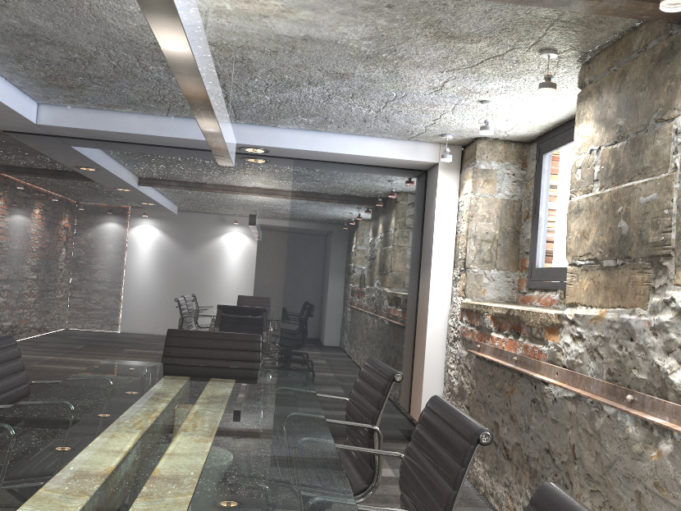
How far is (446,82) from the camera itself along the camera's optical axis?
356 cm

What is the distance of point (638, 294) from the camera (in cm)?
245

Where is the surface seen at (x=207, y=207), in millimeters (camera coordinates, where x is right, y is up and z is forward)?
(-959, 351, 5309)

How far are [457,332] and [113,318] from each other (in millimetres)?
2428

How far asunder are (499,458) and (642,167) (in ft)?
6.10

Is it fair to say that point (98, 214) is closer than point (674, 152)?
No

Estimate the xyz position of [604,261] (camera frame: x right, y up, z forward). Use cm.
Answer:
(100, -2, 272)

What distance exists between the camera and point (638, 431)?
238cm

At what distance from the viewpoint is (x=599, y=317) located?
2716 millimetres

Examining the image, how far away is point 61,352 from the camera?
5188mm

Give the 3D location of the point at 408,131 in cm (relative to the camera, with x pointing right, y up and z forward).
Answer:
(45, 81, 477)

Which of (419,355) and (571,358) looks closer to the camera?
(571,358)

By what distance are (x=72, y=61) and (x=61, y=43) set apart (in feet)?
1.00

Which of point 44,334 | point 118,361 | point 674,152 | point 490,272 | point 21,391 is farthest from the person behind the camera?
point 44,334

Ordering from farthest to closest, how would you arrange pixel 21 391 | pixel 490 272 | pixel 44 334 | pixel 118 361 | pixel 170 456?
pixel 44 334 → pixel 490 272 → pixel 118 361 → pixel 21 391 → pixel 170 456

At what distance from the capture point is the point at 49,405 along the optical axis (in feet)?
7.08

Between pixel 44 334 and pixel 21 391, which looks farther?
pixel 44 334

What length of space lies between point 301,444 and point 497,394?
2.17 metres

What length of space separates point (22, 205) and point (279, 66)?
2611 mm

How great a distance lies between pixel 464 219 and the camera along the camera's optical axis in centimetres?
481

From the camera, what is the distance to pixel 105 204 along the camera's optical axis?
5.24 metres

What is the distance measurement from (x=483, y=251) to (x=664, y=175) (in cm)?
240

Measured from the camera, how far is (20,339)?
16.9ft
